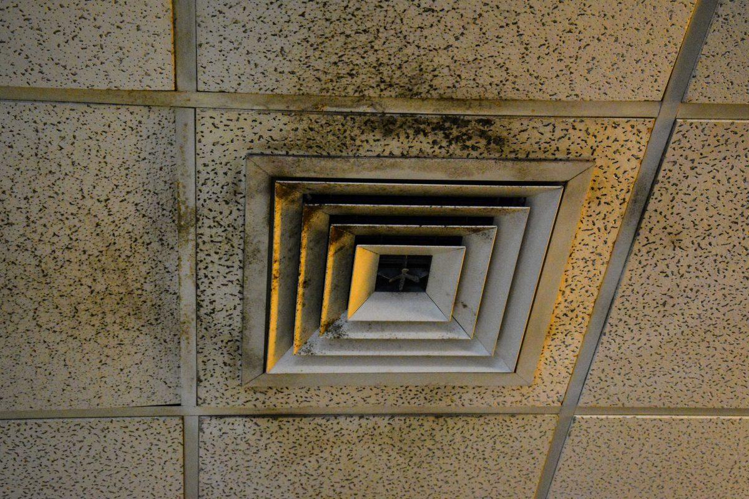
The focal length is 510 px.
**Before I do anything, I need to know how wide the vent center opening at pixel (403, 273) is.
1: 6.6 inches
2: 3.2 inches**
2: 3.2 inches

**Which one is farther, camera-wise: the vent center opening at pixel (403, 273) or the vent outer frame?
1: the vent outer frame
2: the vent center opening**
2: the vent center opening

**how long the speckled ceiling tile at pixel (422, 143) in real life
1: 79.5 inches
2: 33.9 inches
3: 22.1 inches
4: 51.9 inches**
3: 22.1 inches

